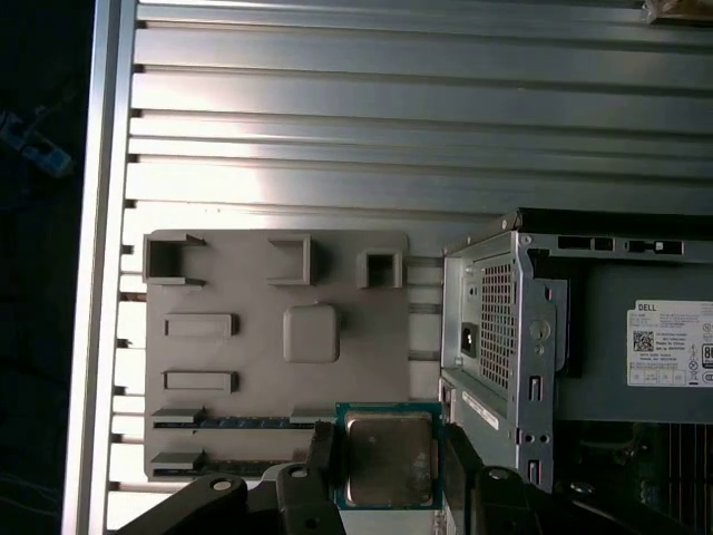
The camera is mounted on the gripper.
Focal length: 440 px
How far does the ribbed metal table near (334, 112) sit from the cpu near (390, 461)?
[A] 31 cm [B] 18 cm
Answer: [A] 31 cm
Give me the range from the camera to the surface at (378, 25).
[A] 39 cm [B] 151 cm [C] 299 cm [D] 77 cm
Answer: [A] 39 cm
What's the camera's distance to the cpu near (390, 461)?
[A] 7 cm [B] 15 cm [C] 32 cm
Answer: [B] 15 cm
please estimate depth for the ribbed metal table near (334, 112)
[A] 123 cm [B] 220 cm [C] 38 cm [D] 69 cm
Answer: [C] 38 cm
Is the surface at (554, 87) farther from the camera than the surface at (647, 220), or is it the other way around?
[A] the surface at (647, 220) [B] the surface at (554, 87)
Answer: [B] the surface at (554, 87)
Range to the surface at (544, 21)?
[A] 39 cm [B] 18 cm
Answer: [A] 39 cm
